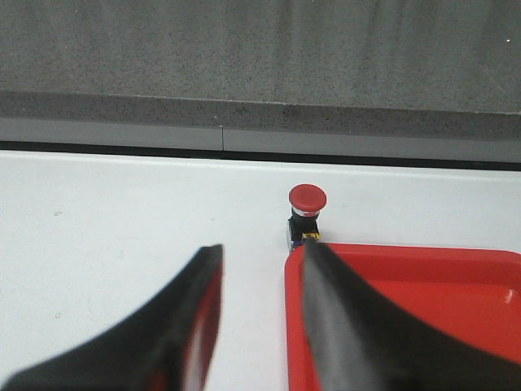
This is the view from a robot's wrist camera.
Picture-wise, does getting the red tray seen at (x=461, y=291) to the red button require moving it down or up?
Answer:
up
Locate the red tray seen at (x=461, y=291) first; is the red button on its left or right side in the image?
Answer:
left
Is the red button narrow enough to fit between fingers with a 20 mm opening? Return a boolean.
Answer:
false
